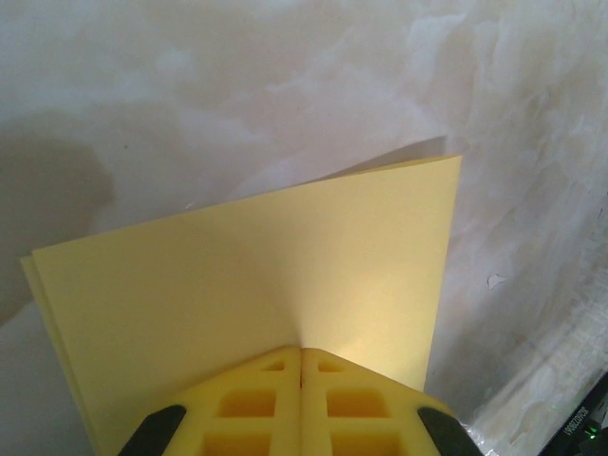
### From this vantage point, how far off is point x=27, y=190?
(a) 1.0 in (b) 2.0 in (c) 4.1 in
b

### I'd like the distance from the camera to point x=483, y=96.
(a) 2.7 in (b) 4.3 in
b

### What is the depth value of point x=143, y=345?
(a) 2.7 in (b) 4.2 in
a

### Is it more than 11 in from the camera to point x=476, y=345?
(a) No (b) Yes
a

### How far off is point x=335, y=158 from whoever took this picture?
(a) 10.9 in (b) 3.2 in (c) 5.9 in
b

### How far into the scene is point x=265, y=351, counting from the camera?
(a) 1.6 in (b) 3.4 in
b

